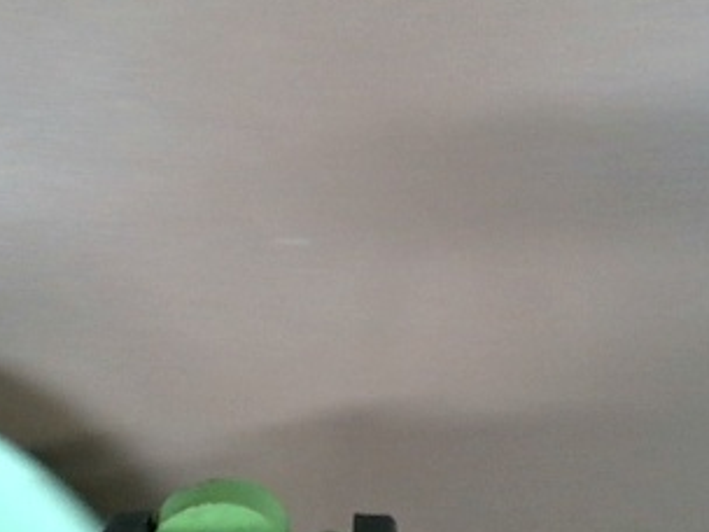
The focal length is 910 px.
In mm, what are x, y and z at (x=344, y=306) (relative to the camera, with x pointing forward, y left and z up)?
(215, 3, -10)

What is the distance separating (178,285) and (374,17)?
0.254 ft

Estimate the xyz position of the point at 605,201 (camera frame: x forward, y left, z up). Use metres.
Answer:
(0.213, -0.058, 0.015)

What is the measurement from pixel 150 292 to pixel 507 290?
0.08 metres

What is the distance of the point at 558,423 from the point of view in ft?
0.72

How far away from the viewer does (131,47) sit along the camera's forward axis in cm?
20.7

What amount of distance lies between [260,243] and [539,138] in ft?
0.23

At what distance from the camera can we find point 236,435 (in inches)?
8.57

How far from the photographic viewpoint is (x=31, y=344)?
0.703 ft

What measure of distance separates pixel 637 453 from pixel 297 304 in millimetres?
89

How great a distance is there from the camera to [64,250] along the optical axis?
0.21 m

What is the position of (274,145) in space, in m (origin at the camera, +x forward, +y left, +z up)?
(0.210, 0.019, 0.028)

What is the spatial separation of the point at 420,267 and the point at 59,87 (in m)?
0.10

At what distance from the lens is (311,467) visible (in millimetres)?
219

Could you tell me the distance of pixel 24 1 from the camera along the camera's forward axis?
205 millimetres

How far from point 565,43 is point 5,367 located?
153 millimetres

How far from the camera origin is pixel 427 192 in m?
0.21

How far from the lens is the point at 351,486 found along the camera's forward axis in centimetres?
22.0
